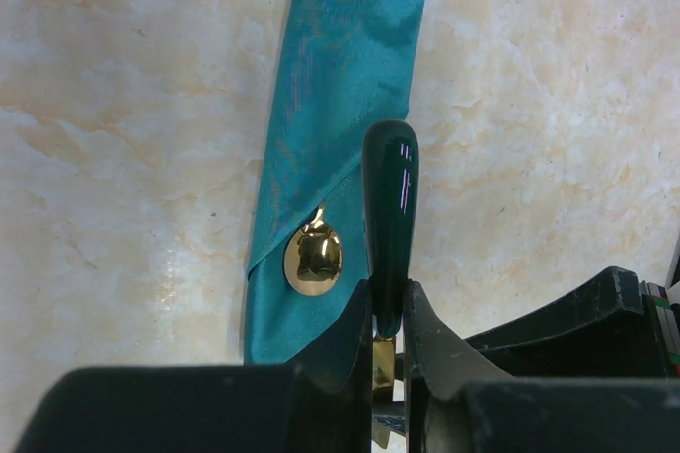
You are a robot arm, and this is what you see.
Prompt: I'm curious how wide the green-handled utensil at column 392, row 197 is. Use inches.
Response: about 0.6 inches

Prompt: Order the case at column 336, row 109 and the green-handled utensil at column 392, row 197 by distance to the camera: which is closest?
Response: the green-handled utensil

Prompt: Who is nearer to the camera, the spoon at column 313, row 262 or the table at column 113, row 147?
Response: the table

